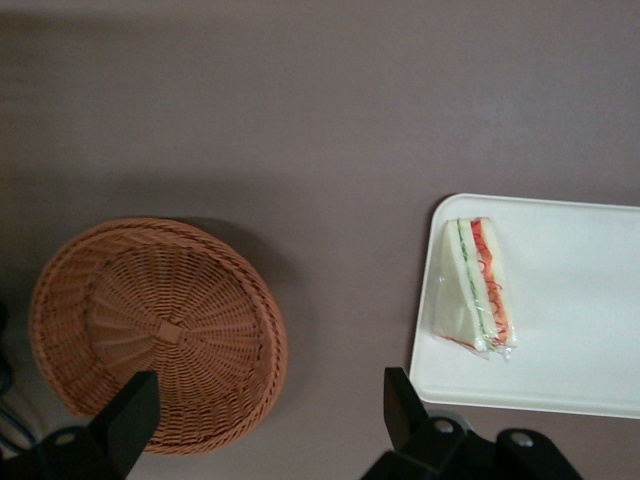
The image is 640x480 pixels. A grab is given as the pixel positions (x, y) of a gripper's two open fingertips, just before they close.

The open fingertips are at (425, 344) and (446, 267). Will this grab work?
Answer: No

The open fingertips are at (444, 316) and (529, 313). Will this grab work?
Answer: Yes

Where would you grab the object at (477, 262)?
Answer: [[486, 355], [509, 278]]

